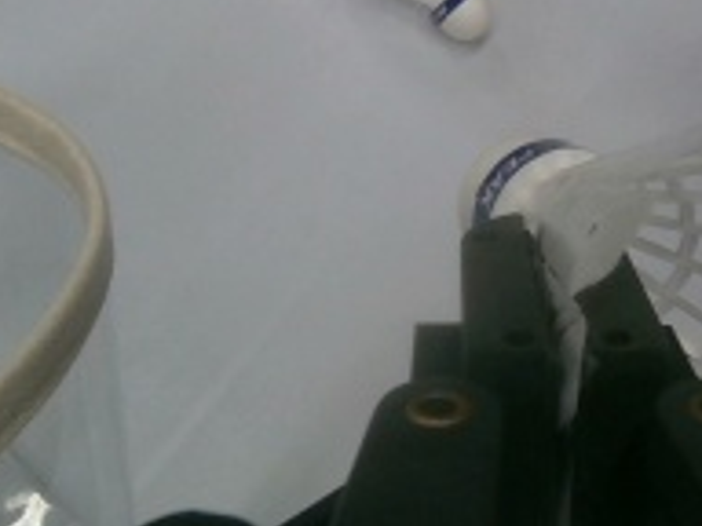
From this vantage point, how far off is the spot at pixel (360, 45)? I need it in centimetres. Roughly is fine.
Answer:
I'd estimate 37 cm.
In this image, which is closer: the spot at pixel (572, 275) or the spot at pixel (78, 334)?
Answer:
The spot at pixel (572, 275) is in front.
Between the spot at pixel (550, 334) and the spot at pixel (546, 239), which is nearer the lens?
Answer:
That would be the spot at pixel (550, 334).
distance camera the spot at pixel (550, 60)
I need it in centimetres. Roughly is fine.
Answer:
Its depth is about 39 cm.
Give the 3D distance separating the spot at pixel (550, 60) and the spot at pixel (429, 451). I need it in centimetres. Roughly is fine.
Answer:
The distance is about 35 cm.
Depth reading at the spot at pixel (429, 451)? I need it in centimetres. Roughly is fine.
Answer:
Looks like 7 cm.
What's the 3D distance the spot at pixel (546, 239) to the spot at pixel (550, 334)? I need it in centimetres. Roughly is fine.
Answer:
~3 cm
Using depth, how far is the spot at pixel (78, 334) from the spot at pixel (572, 275)? I need it in centimetres. Roughly is fine.
Answer:
8 cm or so.
